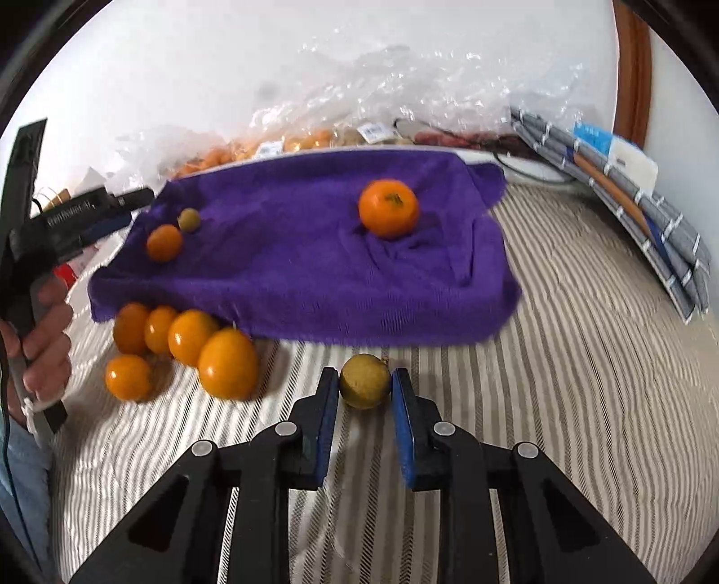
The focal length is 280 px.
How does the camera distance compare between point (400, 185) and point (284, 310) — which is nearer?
point (284, 310)

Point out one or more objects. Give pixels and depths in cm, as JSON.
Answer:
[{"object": "greenish fruit", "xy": [189, 219], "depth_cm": 23.9}, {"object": "small yellow-green fruit", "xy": [364, 381], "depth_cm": 11.0}, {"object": "striped sheet", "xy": [562, 382], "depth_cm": 12.0}, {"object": "purple towel", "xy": [315, 270], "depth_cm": 18.7}]

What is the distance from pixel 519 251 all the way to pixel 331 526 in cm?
21.7

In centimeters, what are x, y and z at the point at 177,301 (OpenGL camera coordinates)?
(-12.0, 0.3, -14.9)

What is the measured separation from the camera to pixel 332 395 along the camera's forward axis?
0.329 ft

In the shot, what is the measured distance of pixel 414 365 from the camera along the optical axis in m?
0.140

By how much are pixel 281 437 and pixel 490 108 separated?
39.2cm

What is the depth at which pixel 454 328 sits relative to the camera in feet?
0.428

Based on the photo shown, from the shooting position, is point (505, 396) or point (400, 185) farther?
point (400, 185)

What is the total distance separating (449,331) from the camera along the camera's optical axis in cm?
13.2

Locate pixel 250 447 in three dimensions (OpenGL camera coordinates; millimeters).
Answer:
(-32, -39, -64)

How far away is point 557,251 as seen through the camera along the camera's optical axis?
189mm

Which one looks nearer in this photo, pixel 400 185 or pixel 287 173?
pixel 400 185

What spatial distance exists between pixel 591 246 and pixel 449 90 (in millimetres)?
288

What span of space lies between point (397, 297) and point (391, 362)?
0.126ft

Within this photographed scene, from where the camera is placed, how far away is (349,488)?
3.99 inches

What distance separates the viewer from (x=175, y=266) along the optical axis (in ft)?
0.704

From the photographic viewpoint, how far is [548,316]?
0.149 m
